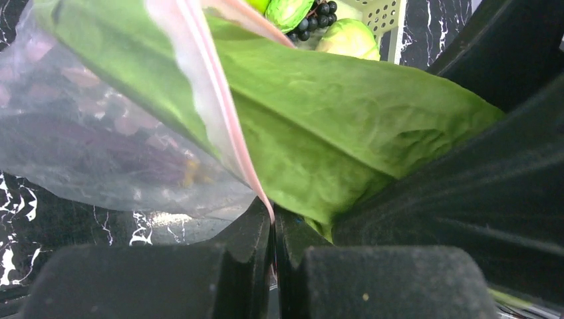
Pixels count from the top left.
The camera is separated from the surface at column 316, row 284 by 1.3 in.
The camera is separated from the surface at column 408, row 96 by 4.6 in.
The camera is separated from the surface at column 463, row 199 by 3.0 in.
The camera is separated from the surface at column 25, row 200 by 12.1 in.
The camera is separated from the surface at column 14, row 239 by 12.0 in.
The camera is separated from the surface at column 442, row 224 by 3.4 in.
